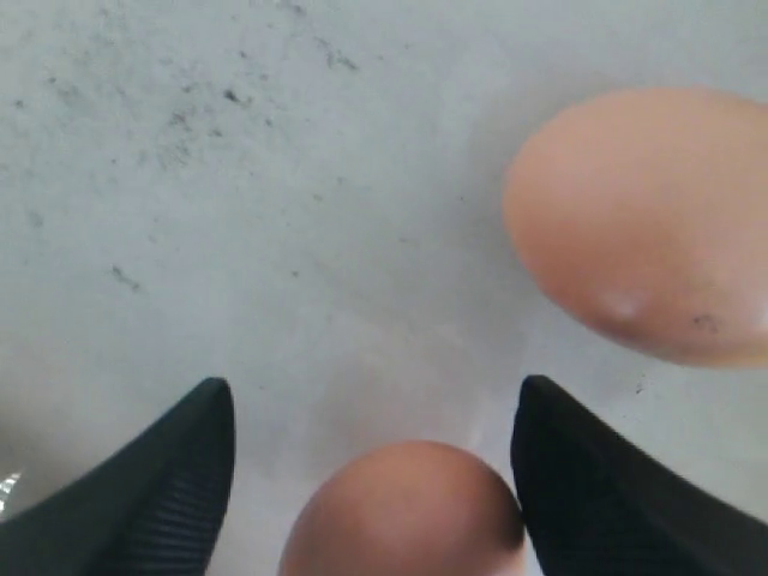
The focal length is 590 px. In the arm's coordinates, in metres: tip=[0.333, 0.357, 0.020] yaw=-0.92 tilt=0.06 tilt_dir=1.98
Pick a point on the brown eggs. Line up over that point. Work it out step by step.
Brown eggs: pixel (409, 510)
Going straight down, the gripper lands at: (379, 420)
Gap right in the image ≈ 0.006 m
Gap up in the image ≈ -0.002 m
Image right, in the arm's axes = (cos(yaw), sin(yaw)) = (cos(-0.92), sin(-0.92)) = (0.606, -0.796)
Image up, in the arm's axes = (-sin(yaw), cos(yaw)) = (0.796, 0.606)
Move = gap right * image right + gap up * image up = 0.006 * (0.606, -0.796) + (-0.002) * (0.796, 0.606) = (0.002, -0.006) m
New position = tip + move = (0.333, 0.357) + (0.002, -0.006) = (0.335, 0.351) m
Distance to move = sqrt(0.002^2 + (-0.006)^2) = 0.006 m
Lined up already (within 0.02 m)? 0.006 < 0.02, so yes
